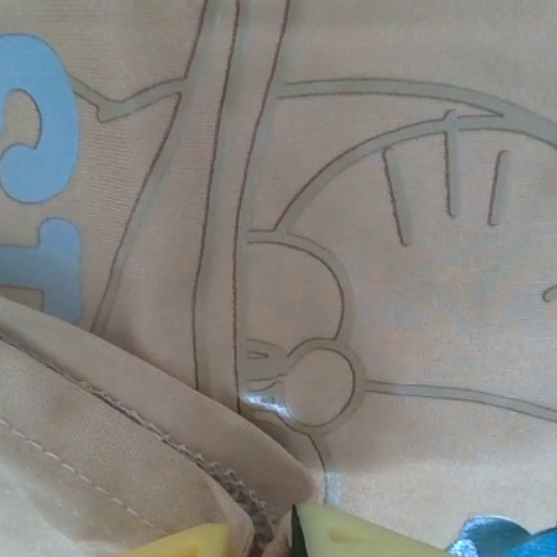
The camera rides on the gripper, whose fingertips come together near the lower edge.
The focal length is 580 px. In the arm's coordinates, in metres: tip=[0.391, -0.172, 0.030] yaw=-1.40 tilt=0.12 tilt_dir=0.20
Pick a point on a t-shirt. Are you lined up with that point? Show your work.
T-shirt: at (15, 411)
Going straight down, the gripper lands at: (261, 535)
Offset right in the image ≈ -0.040 m
Offset up in the image ≈ 0.020 m
Image right, in the arm's axes = (cos(yaw), sin(yaw)) = (cos(-1.40), sin(-1.40)) = (0.170, -0.985)
Image up, in the arm's axes = (-sin(yaw), cos(yaw)) = (0.985, 0.170)
Move = offset right × image right + offset up × image up = -0.040 × (0.170, -0.985) + 0.020 × (0.985, 0.170) = (0.013, 0.043) m
Target = tip + move = (0.391, -0.172) + (0.013, 0.043) = (0.404, -0.129) m
Distance to move = √(0.013² + 0.043²) = 0.045 m
Lined up (within 0.02 m)? 0.045 ≥ 0.02, so no
